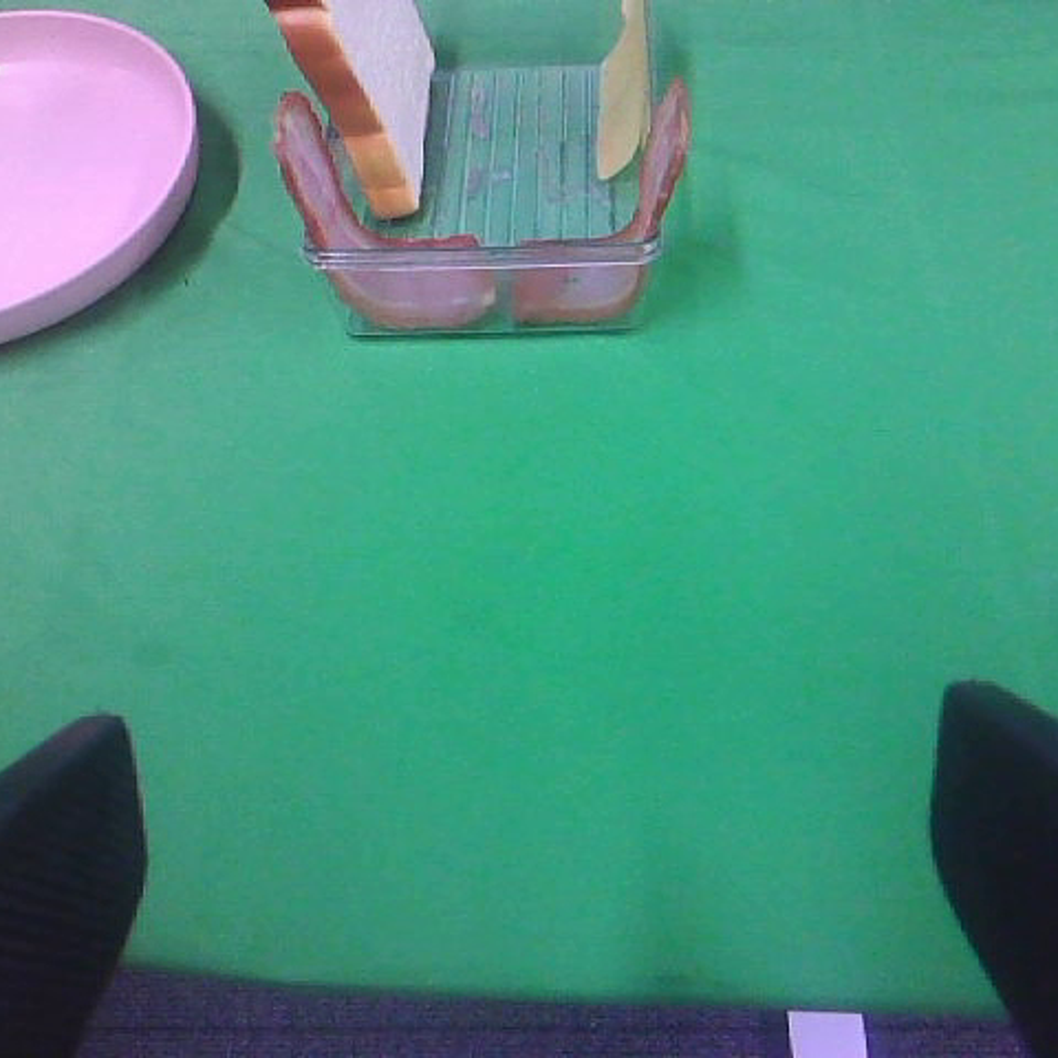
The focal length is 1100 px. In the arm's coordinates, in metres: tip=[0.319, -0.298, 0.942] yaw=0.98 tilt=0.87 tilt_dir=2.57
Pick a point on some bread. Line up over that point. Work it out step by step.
Bread: at (366, 56)
Where the gripper would land: (515, 972)
Offset right in the picture ≈ -0.057 m
Offset up in the picture ≈ 0.326 m
Picture right, in the arm's axes = (cos(yaw), sin(yaw)) = (cos(0.98), sin(0.98)) = (0.557, 0.830)
Picture up, in the arm's axes = (-sin(yaw), cos(yaw)) = (-0.830, 0.557)
Move = offset right * picture right + offset up * picture up = -0.057 * (0.557, 0.830) + 0.326 * (-0.830, 0.557) = (-0.302, 0.134) m
Target = tip + move = (0.319, -0.298) + (-0.302, 0.134) = (0.017, -0.164) m
Length of the move = sqrt((-0.302)^2 + 0.134^2) = 0.330 m
Lined up before the move (within 0.02 m)? 0.330 >= 0.02, so no
